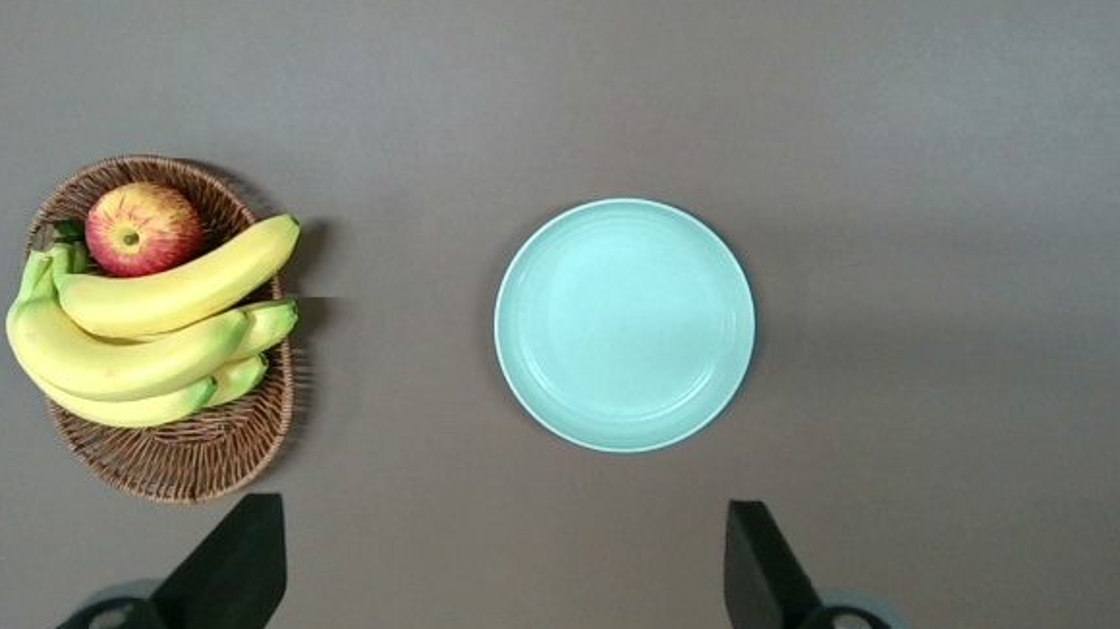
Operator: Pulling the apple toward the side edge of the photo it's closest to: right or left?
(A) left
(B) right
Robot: (A)
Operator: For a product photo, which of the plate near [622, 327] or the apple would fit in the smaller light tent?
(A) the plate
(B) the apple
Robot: (B)
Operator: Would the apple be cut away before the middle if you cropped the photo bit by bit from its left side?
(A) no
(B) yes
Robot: (B)
